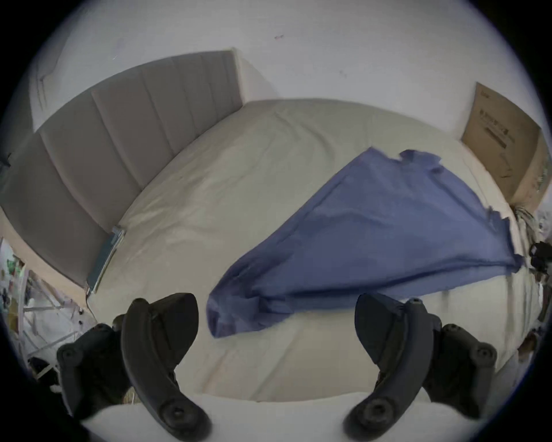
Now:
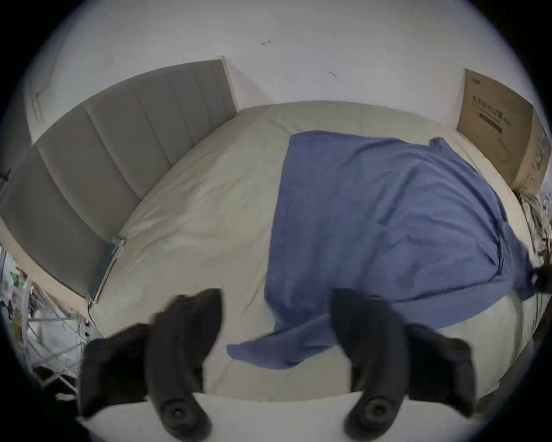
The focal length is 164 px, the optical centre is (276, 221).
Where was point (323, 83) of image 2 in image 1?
[332, 82]
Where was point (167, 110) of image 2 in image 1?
[173, 100]
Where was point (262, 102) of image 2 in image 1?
[268, 96]
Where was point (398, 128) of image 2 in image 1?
[403, 134]
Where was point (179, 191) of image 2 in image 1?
[182, 183]
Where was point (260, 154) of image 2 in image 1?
[264, 151]
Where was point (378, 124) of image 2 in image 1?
[383, 128]
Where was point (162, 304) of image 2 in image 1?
[163, 295]
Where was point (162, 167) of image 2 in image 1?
[165, 157]
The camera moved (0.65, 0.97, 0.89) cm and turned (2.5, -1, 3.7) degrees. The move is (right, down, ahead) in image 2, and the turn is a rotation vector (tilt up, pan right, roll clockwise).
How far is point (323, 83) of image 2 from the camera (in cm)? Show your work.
Match in image 1: (332, 82)
Lens distortion: too large to triangulate
Depth by eye: about 66.0 cm
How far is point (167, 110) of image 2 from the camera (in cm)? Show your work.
Match in image 1: (173, 100)
Lens distortion: too large to triangulate
Depth by eye: about 38.2 cm
